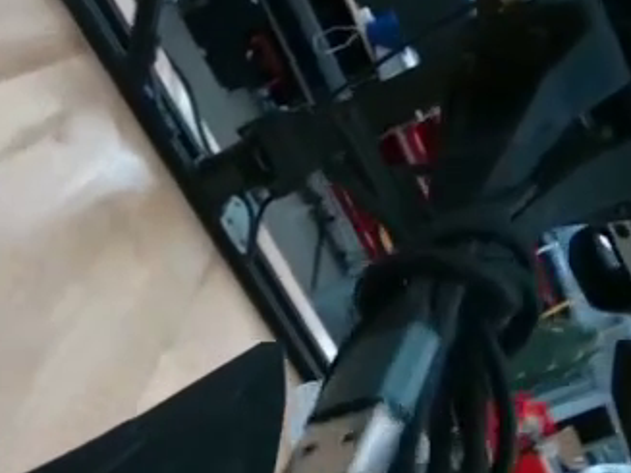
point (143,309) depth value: 53 cm
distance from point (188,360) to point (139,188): 17 cm
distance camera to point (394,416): 10 cm
